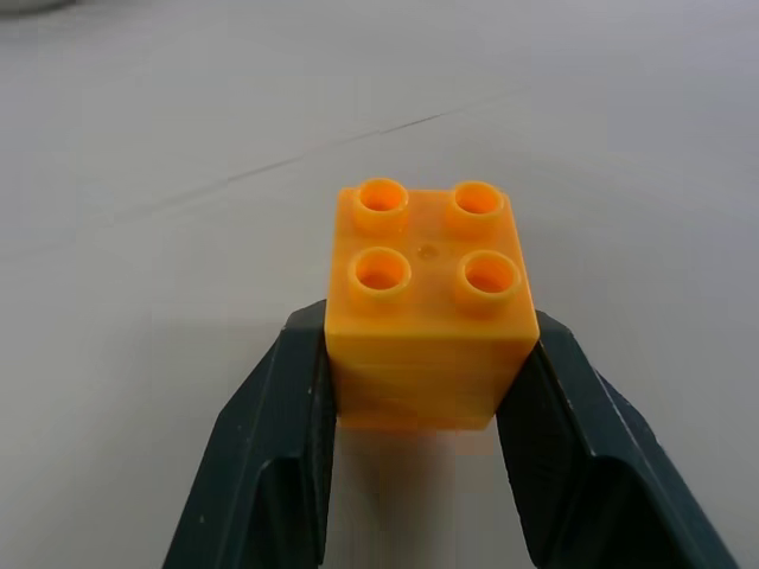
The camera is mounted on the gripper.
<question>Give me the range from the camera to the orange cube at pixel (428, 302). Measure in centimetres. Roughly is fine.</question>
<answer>The orange cube at pixel (428, 302) sits about 7 cm away.</answer>
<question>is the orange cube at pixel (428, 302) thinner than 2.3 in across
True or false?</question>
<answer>true</answer>
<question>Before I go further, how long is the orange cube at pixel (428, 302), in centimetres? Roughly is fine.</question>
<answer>Roughly 5 cm at its longest.</answer>
